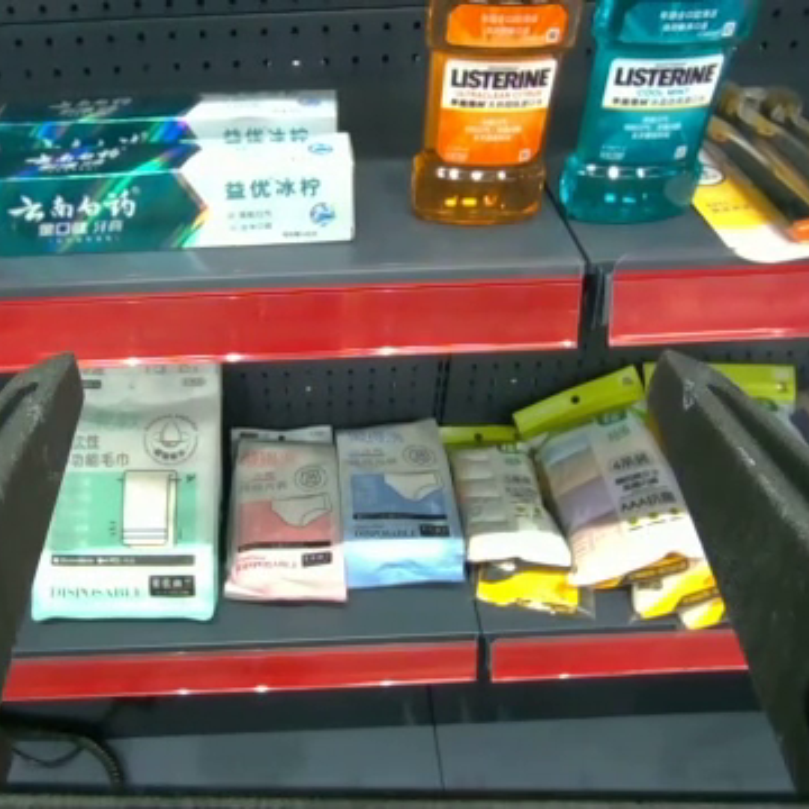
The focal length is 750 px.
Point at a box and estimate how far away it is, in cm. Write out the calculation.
Position in the image: (189, 194)
Edge pixels: (156, 146), (161, 249)
Apparent size = √((161 − 156)² + (249 − 146)²) = 103 px
Physical size ≈ 5.4 cm
Distance = focal length × physical size ÷ apparent size = 750 × 5.4 ÷ 103 = 39.3 cm
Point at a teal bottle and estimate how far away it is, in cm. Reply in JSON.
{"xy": [670, 41], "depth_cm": 35.4}
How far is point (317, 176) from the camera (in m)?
0.39
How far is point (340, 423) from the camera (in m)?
0.85
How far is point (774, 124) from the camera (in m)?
0.49
